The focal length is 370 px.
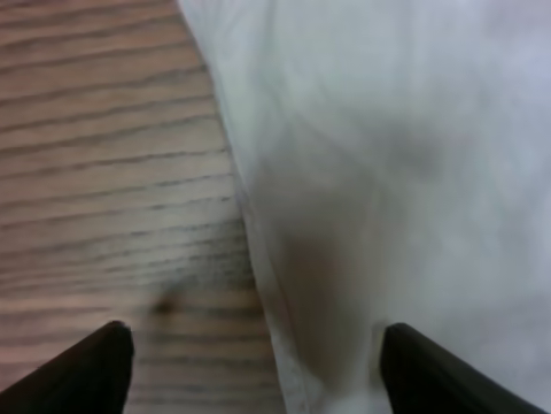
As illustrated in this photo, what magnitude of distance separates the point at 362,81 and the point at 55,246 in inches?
4.84

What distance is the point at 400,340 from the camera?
86 mm

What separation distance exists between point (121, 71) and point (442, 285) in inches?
5.37

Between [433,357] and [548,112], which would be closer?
[433,357]

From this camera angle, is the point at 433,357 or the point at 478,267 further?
the point at 478,267

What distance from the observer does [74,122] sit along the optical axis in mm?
131

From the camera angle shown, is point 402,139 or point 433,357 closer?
point 433,357

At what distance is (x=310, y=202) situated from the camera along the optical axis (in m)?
0.128

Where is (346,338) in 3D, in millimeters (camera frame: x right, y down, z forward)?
(24, 45, 128)

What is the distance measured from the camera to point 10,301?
4.97 inches

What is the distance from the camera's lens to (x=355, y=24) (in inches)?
5.19

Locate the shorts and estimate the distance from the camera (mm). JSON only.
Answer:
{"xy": [443, 137], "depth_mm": 131}

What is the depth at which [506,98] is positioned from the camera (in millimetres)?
132

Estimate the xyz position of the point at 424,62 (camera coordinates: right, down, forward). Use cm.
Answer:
(5.2, -5.0, 13.2)

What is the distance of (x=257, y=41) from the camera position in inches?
5.13

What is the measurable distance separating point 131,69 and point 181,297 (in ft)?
0.278

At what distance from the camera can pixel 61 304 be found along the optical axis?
128 millimetres
